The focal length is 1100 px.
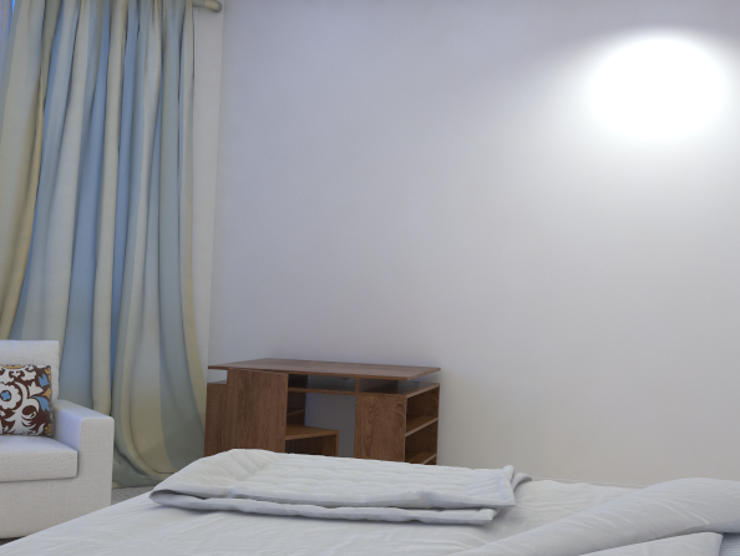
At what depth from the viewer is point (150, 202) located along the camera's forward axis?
18.0 ft

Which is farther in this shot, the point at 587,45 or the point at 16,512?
the point at 587,45

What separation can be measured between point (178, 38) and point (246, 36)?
14.6 inches

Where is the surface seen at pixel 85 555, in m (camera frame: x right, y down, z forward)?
(-0.44, 0.43, 1.75)

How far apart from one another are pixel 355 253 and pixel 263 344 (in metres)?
0.67

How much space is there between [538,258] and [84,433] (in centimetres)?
232

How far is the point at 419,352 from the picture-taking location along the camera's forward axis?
544cm

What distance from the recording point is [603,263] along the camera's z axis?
5218 mm

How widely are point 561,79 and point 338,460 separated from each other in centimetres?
311

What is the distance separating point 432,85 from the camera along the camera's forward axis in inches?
215

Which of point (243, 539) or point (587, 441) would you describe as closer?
point (243, 539)

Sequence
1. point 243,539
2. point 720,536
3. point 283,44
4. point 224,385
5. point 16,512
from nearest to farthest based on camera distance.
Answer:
point 243,539 < point 720,536 < point 16,512 < point 224,385 < point 283,44

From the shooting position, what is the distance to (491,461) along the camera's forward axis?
17.5ft

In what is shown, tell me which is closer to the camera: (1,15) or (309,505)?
(309,505)

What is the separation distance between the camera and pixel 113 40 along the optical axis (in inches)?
211

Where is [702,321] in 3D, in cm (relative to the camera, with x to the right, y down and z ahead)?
(155, 20, 509)

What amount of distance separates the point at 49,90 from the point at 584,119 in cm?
254

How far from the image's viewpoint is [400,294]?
17.9ft

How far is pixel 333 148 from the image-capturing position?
5.58 m

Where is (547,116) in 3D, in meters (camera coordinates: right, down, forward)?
(0.86, -0.78, 5.30)

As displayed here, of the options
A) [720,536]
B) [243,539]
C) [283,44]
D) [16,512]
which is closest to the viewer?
[243,539]

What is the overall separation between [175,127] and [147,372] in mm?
1207

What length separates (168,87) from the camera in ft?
18.0
